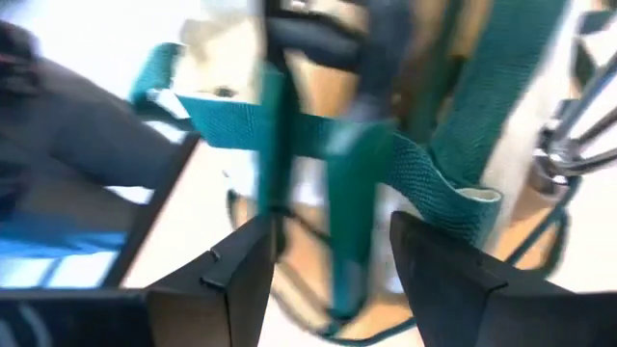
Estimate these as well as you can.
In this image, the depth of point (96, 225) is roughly 27.1 inches.
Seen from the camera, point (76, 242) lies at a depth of 26.6 inches.
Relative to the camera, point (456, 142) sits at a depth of 3.9 inches.
